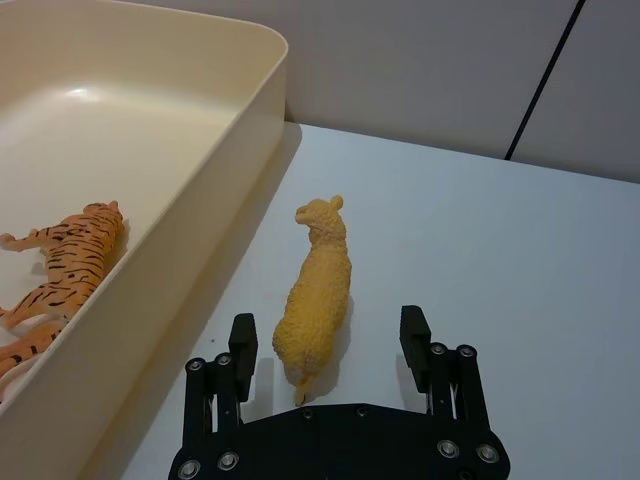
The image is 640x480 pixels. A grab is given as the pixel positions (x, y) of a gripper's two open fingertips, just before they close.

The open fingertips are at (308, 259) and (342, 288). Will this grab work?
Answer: No

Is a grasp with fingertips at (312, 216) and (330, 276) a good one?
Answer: No

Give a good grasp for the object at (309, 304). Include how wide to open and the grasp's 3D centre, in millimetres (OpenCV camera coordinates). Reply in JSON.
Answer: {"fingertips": [[272, 287], [370, 301]], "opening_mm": 49, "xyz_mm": [1, 27, 195]}

